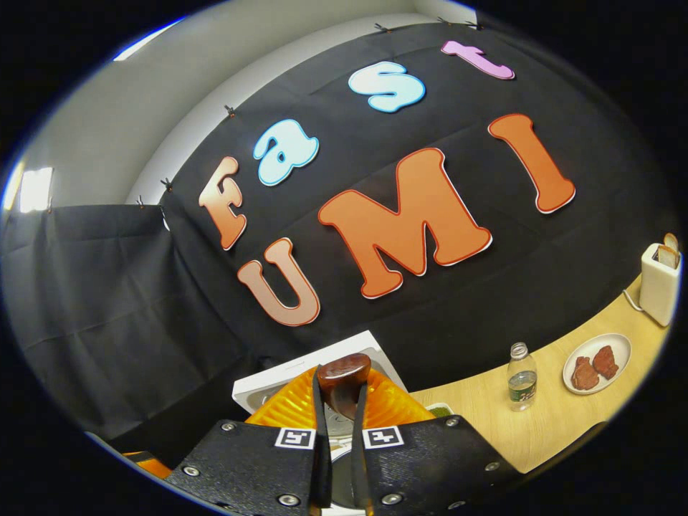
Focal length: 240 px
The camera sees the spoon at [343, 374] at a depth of 11 cm.
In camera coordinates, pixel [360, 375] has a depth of 11 cm.
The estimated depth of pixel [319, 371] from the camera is 11 cm.
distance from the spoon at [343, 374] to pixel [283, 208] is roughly 63 cm
